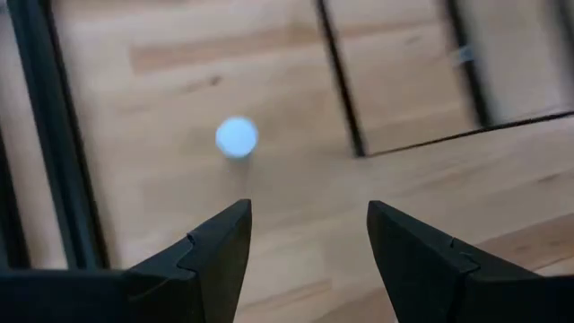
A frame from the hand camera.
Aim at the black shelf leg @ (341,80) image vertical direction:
Up
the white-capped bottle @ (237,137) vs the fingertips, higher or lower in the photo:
Higher
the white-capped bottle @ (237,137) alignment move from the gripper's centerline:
Left: 4.5 cm; up: 0.6 cm
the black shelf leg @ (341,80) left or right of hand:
Right
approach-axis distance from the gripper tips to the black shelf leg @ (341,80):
18.7 cm
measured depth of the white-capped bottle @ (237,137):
19.3 cm
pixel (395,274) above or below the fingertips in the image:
Below
